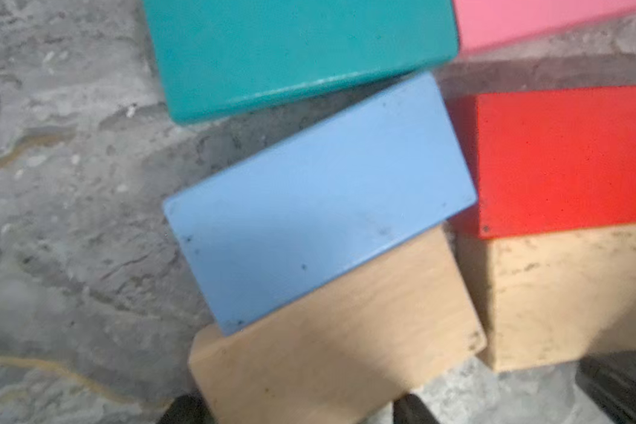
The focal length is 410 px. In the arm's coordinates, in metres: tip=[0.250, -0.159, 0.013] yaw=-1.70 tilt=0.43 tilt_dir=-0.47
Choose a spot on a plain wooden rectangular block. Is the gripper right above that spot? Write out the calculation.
Plain wooden rectangular block: pixel (334, 355)
Where the gripper would land: (300, 418)
Error right in the picture ≈ 0.006 m
Error up in the picture ≈ 0.019 m
Picture right, in the arm's axes = (cos(yaw), sin(yaw)) = (cos(-1.70), sin(-1.70)) = (-0.129, -0.992)
Picture up, in the arm's axes = (-sin(yaw), cos(yaw)) = (0.992, -0.129)
Move = error right · picture right + error up · picture up = 0.006 · (-0.129, -0.992) + 0.019 · (0.992, -0.129) = (0.018, -0.008) m
Goal = tip + move = (0.250, -0.159) + (0.018, -0.008) = (0.268, -0.167) m
Length of the move = √(0.018² + (-0.008)²) = 0.01970 m
Lined up (within 0.02 m)? 0.01970 < 0.02, so yes
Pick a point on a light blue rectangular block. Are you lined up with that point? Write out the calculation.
Light blue rectangular block: pixel (320, 204)
Where the gripper would land: (300, 418)
Error right in the picture ≈ 0.003 m
Error up in the picture ≈ 0.049 m
Picture right, in the arm's axes = (cos(yaw), sin(yaw)) = (cos(-1.70), sin(-1.70)) = (-0.129, -0.992)
Picture up, in the arm's axes = (-sin(yaw), cos(yaw)) = (0.992, -0.129)
Move = error right · picture right + error up · picture up = 0.003 · (-0.129, -0.992) + 0.049 · (0.992, -0.129) = (0.048, -0.009) m
Goal = tip + move = (0.250, -0.159) + (0.048, -0.009) = (0.298, -0.168) m
Length of the move = √(0.048² + (-0.009)²) = 0.049 m
Lined up (within 0.02 m)? 0.049 ≥ 0.02, so no
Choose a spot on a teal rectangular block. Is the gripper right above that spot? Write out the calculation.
Teal rectangular block: pixel (295, 11)
Where the gripper would land: (300, 418)
Error right in the picture ≈ -0.003 m
Error up in the picture ≈ 0.083 m
Picture right, in the arm's axes = (cos(yaw), sin(yaw)) = (cos(-1.70), sin(-1.70)) = (-0.129, -0.992)
Picture up, in the arm's axes = (-sin(yaw), cos(yaw)) = (0.992, -0.129)
Move = error right · picture right + error up · picture up = -0.003 · (-0.129, -0.992) + 0.083 · (0.992, -0.129) = (0.083, -0.008) m
Goal = tip + move = (0.250, -0.159) + (0.083, -0.008) = (0.333, -0.167) m
Length of the move = √(0.083² + (-0.008)²) = 0.083 m
Lined up (within 0.02 m)? 0.083 ≥ 0.02, so no
